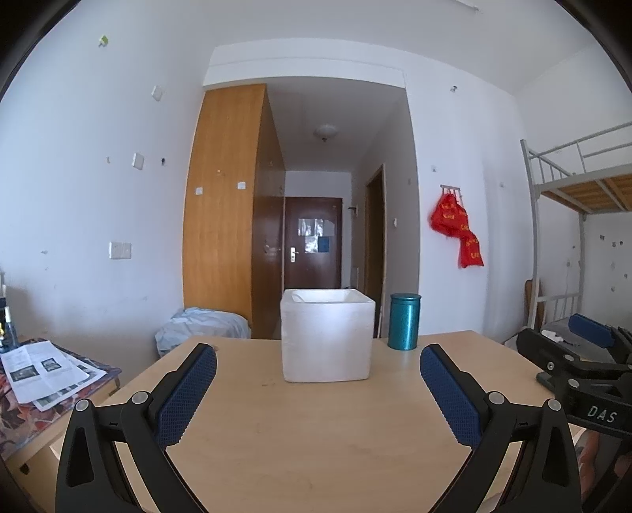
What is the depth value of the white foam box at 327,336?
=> 0.44 m
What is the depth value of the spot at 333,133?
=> 2.73 m
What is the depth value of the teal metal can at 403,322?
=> 0.60 m
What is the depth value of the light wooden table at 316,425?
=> 0.31 m
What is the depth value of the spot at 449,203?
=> 1.63 m
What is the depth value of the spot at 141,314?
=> 1.17 m
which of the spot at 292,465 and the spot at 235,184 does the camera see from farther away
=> the spot at 235,184
